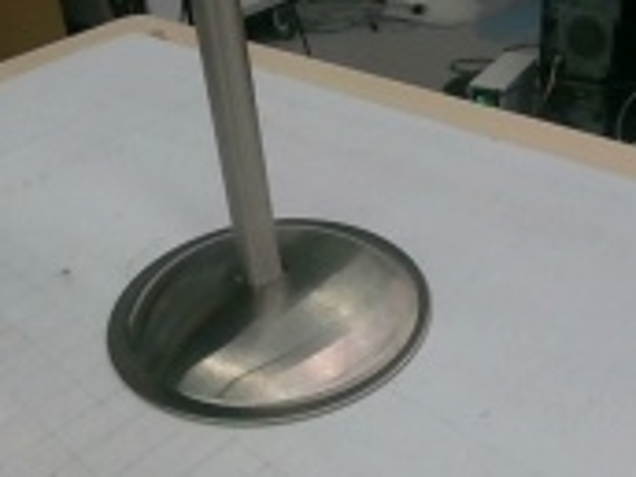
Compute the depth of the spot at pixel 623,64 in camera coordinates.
Approximately 1713 mm
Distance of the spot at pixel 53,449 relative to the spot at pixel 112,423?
Approximately 25 mm
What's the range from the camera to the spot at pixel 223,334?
Approximately 349 mm
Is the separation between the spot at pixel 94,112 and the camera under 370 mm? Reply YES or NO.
NO
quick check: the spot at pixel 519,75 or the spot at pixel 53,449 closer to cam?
The spot at pixel 53,449
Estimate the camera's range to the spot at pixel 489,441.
Approximately 291 mm
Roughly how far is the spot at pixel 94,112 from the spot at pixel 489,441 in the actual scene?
Approximately 410 mm
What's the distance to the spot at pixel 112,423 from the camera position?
Approximately 314 mm
